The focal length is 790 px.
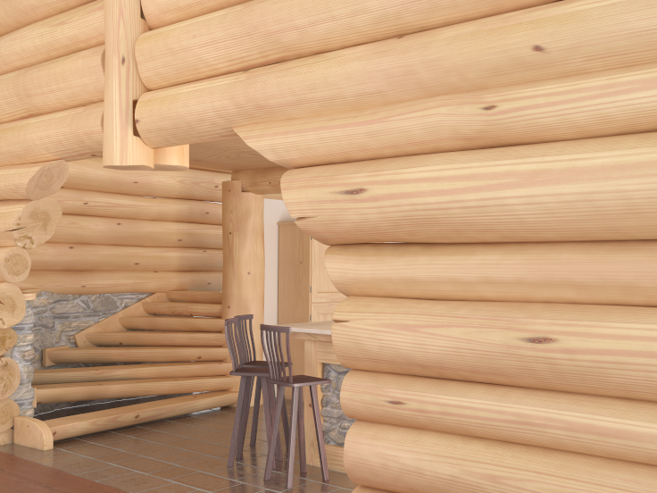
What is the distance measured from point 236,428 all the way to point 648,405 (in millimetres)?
4134

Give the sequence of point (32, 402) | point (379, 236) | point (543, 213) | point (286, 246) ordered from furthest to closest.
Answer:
1. point (286, 246)
2. point (32, 402)
3. point (379, 236)
4. point (543, 213)

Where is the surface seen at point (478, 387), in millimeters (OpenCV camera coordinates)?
(818, 766, 4314)

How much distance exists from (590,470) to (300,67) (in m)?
2.96

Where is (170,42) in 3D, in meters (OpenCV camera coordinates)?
(-1.17, -1.51, 5.91)

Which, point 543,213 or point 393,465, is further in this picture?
point 393,465

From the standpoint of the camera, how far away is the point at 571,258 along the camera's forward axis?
159 inches

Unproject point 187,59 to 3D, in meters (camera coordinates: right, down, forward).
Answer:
(-1.04, -1.38, 5.86)

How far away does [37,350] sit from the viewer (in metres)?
9.37

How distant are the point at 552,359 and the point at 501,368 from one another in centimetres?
30

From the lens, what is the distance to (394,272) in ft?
15.4

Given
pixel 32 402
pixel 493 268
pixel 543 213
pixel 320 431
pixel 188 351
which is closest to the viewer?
pixel 543 213

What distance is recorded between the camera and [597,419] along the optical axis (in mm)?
3834

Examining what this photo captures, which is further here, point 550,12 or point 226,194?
point 226,194

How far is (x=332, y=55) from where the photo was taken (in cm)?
500

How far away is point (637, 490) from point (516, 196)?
1.51m

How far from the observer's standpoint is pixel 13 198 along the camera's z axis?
759cm

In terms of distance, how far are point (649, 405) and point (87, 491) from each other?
4.36 metres

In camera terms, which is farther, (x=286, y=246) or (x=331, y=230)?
(x=286, y=246)

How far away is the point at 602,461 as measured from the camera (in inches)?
153

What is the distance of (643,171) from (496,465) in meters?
1.65

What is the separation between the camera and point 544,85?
4132mm

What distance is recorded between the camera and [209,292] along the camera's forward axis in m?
10.6
